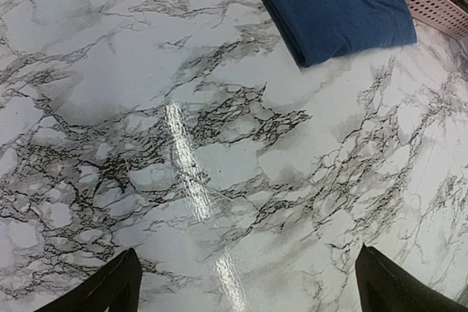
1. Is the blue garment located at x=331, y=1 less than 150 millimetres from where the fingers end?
no
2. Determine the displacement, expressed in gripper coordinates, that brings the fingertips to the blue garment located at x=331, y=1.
107 millimetres to the right, 115 millimetres up, 274 millimetres forward
